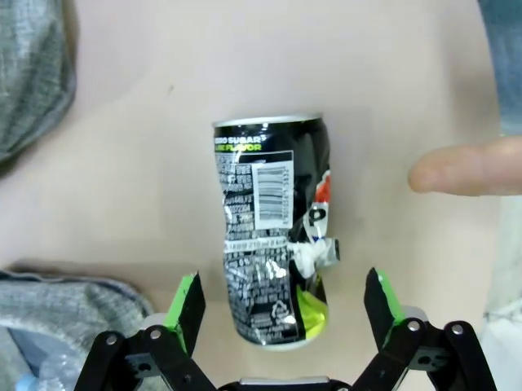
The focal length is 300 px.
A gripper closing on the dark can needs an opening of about 47 millimetres.
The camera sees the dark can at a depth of 114 millimetres.
